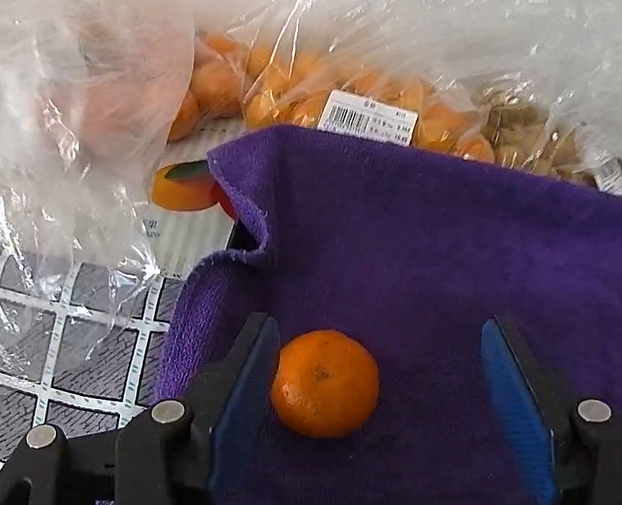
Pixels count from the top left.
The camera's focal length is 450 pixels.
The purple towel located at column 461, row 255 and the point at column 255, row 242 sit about 112 mm from each other.
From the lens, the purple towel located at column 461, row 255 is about 235 mm away.
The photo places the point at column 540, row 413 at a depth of 72 mm.
